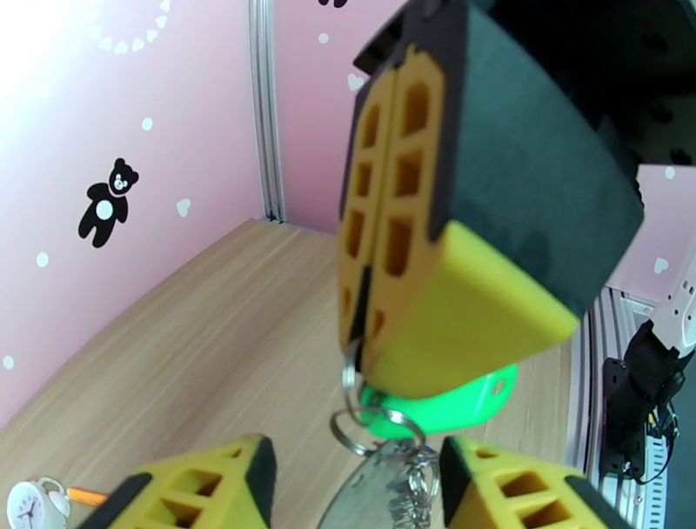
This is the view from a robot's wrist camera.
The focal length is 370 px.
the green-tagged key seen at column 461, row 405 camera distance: 0.079m
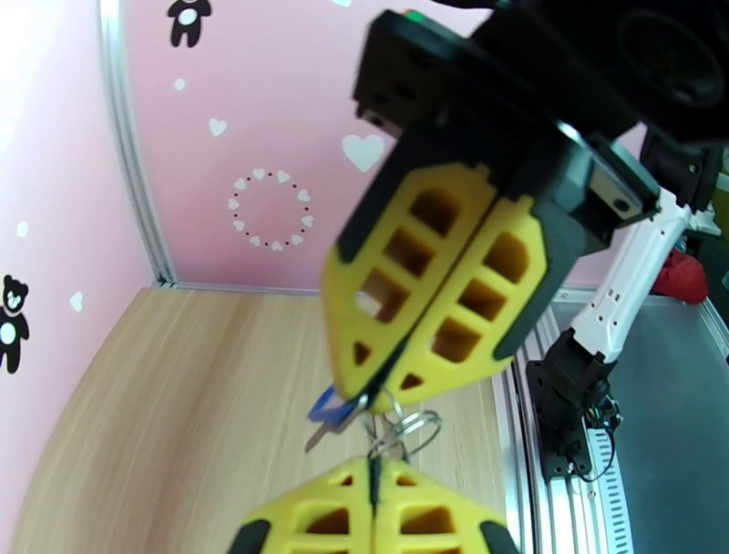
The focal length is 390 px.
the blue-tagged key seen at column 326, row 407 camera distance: 0.107m
